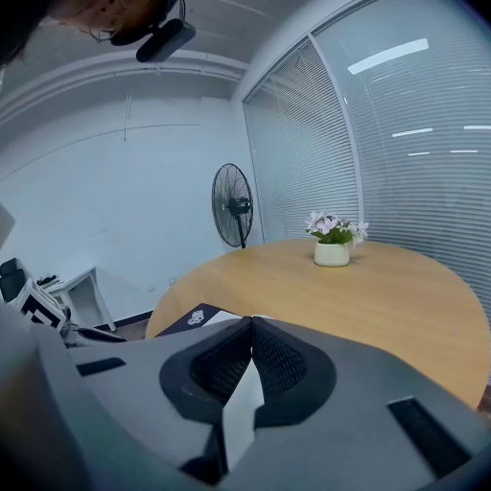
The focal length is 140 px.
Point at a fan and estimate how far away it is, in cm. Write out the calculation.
Position in the image: (231, 193)
Opposite edges: (212, 206), (252, 206)
Size in the image = 252 - 212 = 40 px
True size ~ 39.8 cm
Distance = focal length * true size / size in the image = 140 * 39.8 / 40 = 139.3 cm
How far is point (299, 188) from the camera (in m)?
1.139
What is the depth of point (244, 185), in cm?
136.3
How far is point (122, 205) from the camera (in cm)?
118.4
